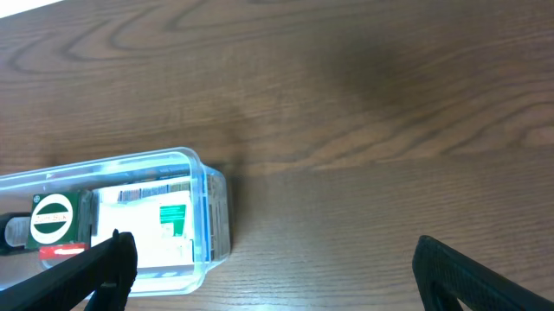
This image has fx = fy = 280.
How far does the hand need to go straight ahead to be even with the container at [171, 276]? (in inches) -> 5.4
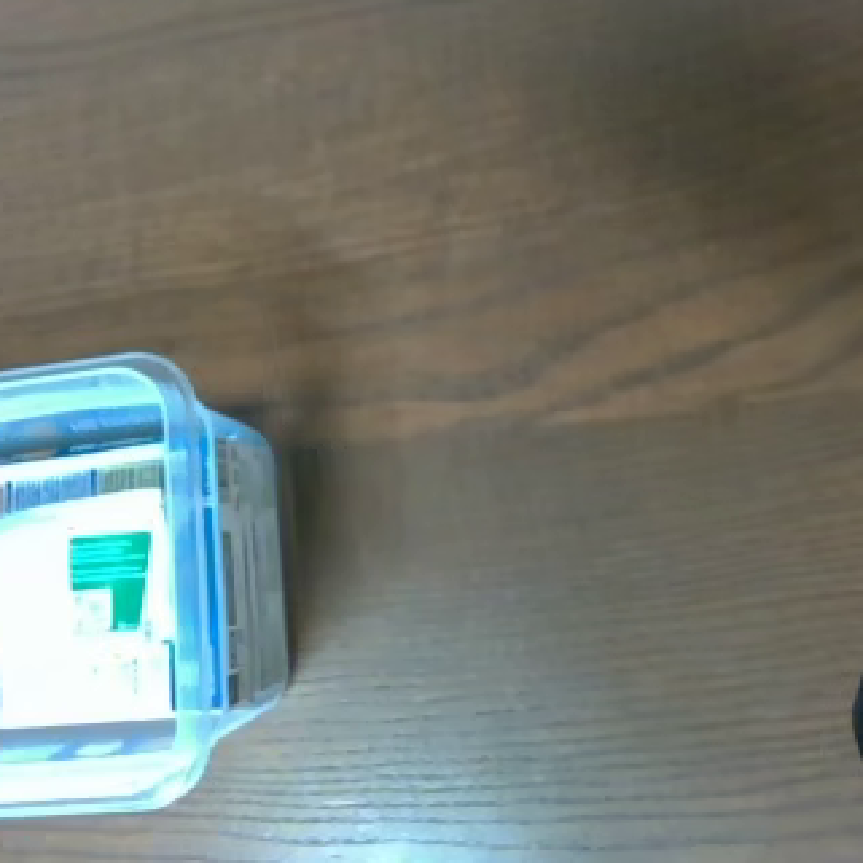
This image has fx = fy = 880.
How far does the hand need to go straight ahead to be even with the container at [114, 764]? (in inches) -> 5.1
